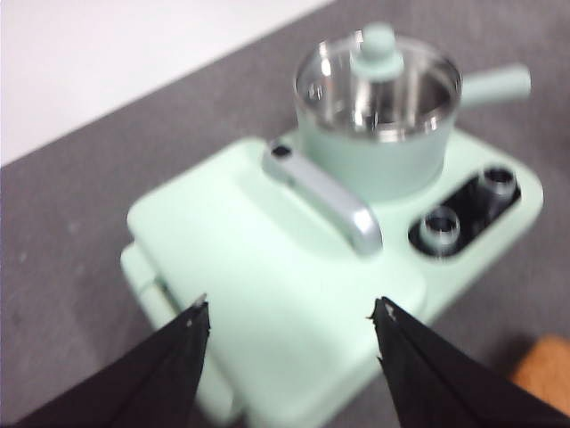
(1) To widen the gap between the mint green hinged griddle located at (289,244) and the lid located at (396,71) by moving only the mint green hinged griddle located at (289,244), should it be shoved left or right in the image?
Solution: left
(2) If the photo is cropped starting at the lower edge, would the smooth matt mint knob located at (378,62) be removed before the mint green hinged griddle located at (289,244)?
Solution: no
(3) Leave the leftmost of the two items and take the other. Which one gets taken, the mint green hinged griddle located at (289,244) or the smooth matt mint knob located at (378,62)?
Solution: the smooth matt mint knob
